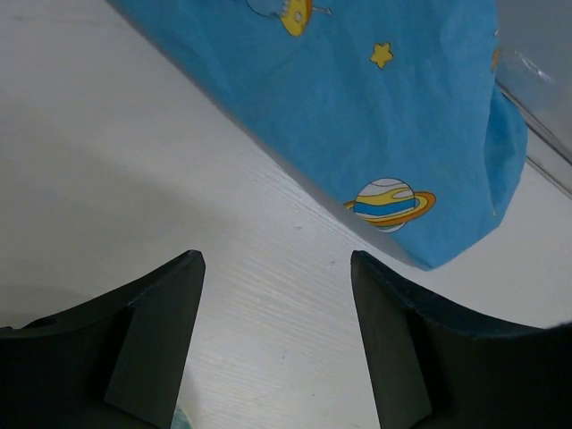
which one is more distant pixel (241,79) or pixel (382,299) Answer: pixel (241,79)
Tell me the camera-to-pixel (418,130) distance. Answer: approx. 195 millimetres
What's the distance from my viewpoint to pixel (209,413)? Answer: approx. 253 millimetres
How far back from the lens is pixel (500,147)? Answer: approx. 273 millimetres
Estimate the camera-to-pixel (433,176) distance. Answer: approx. 207 millimetres
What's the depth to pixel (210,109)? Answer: approx. 221 millimetres
